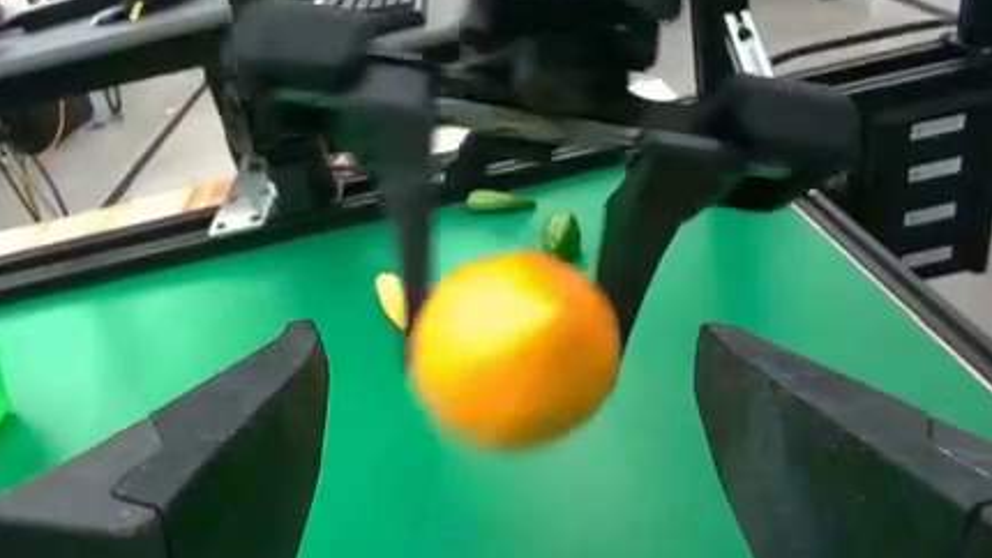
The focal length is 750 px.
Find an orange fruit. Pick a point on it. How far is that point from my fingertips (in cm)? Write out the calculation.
Where the fingertips would meet: at (516, 354), depth ≈ 11.0 cm
Orange fruit: at (515, 335), depth ≈ 19.0 cm
Forward = object depth − fingertip depth = 19.0 − 11.0 = 8.0 cm
Right of the fingertips ≈ 0.7 cm
Down from the fingertips ≈ 0.9 cm
Total distance = √(forward² + right² + down²) = √(8.0² + 0.7² + 0.9²) = 8.1 cm
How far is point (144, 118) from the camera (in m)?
3.915
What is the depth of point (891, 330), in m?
0.387
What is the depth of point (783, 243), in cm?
47.5
